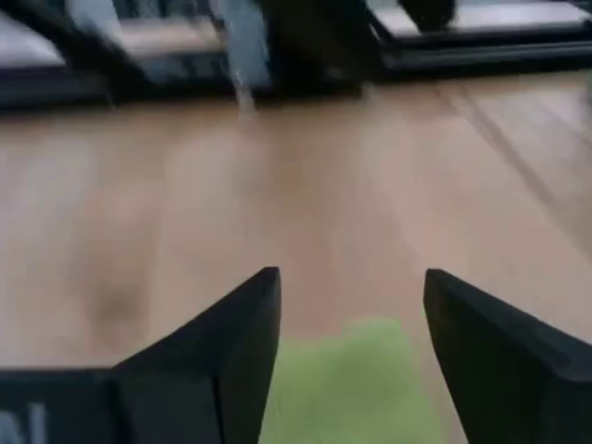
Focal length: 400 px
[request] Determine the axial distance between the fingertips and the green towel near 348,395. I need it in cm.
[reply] 3.5 cm
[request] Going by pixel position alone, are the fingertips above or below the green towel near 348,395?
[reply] above
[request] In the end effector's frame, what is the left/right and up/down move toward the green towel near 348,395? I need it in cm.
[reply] right 0.1 cm / down 7.0 cm
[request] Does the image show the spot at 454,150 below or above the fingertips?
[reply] above
